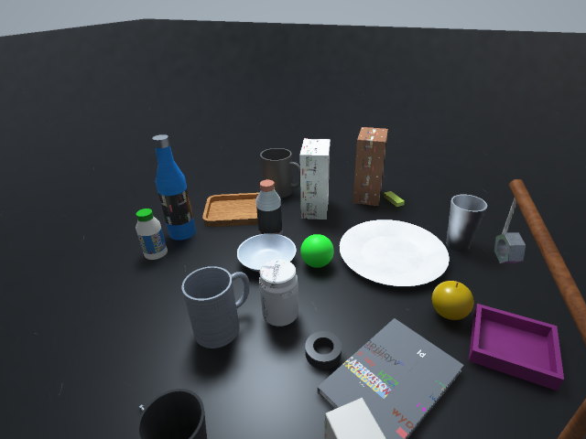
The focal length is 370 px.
Judging from the image, how far is the jar at (278, 292) from the box at (314, 178)? I need it in cm.
Just about 34.1 cm.
Between the tray at (517, 346) and the box at (314, 178), which is at greater depth?
The box is farther.
The surface at (385, 364) or the surface at (273, 227): which one is farther away from the camera?
I think the surface at (273, 227).
How much distance separates the camera from the jar at (278, 292)? I need it in cm.
Its depth is about 57.6 cm.
For this image, determine the depth of the surface at (296, 193). I need it in cm.
Approximately 100.9 cm.
How far does the surface at (10, 127) lie from the point of view of this shot? I need it in cm.
152.7 cm, roughly.
Determine whether the surface at (558, 172) is positioned farther from the camera than the surface at (382, 247). Reply YES or NO.
YES
